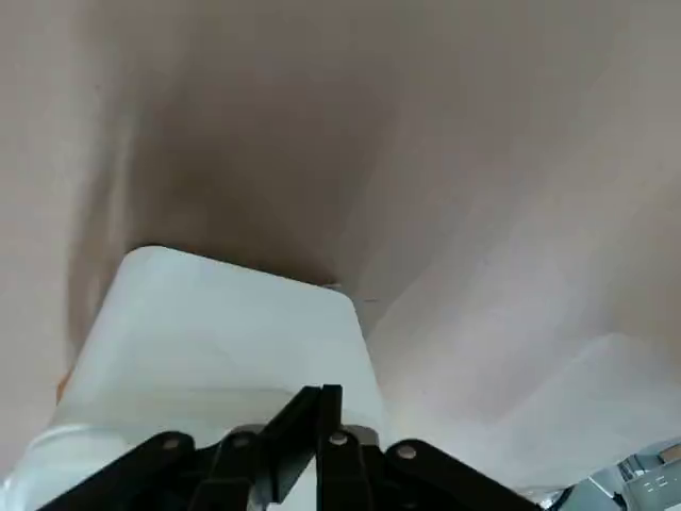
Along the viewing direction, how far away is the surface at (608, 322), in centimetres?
Looks like 32.9 centimetres.

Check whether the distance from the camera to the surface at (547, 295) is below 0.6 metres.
Yes.

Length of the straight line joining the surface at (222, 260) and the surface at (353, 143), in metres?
0.095 metres or so.

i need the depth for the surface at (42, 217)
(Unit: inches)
Close to 7.5 inches.

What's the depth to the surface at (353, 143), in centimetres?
Estimated at 18.9 centimetres.

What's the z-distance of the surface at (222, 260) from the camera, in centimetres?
Roughly 22.4 centimetres.

